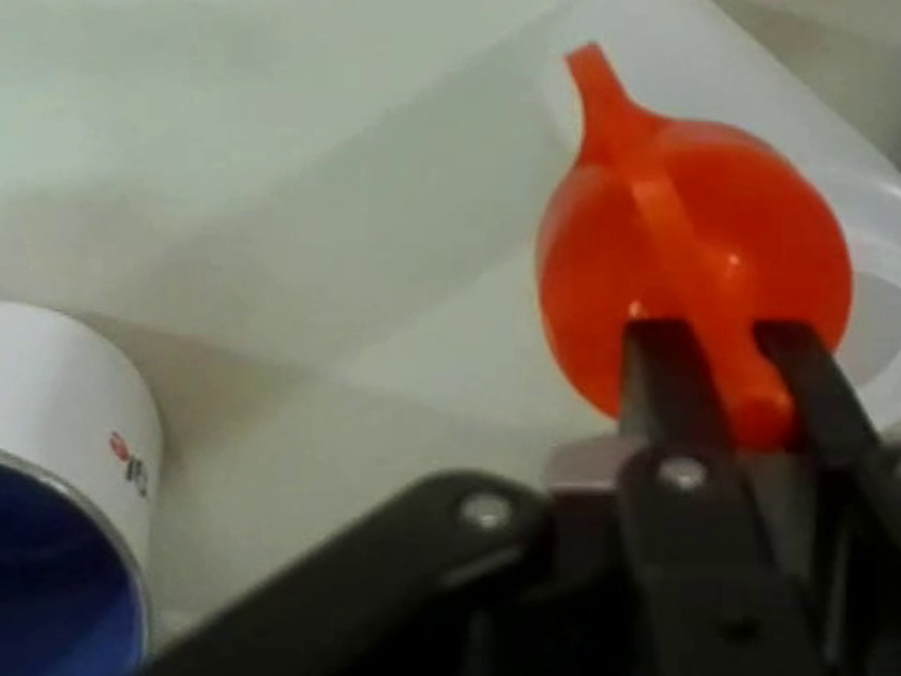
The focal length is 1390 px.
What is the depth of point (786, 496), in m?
0.14
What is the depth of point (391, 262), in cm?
39.6
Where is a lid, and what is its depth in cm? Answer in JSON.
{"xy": [615, 242], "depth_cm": 18.3}
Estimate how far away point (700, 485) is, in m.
0.13
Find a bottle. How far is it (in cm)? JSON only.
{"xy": [725, 57], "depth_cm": 29.5}
